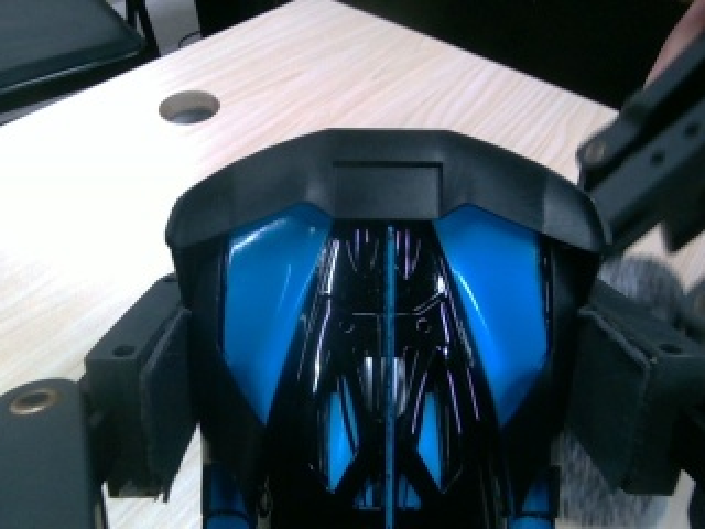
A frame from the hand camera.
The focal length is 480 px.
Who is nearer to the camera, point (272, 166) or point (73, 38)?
point (272, 166)
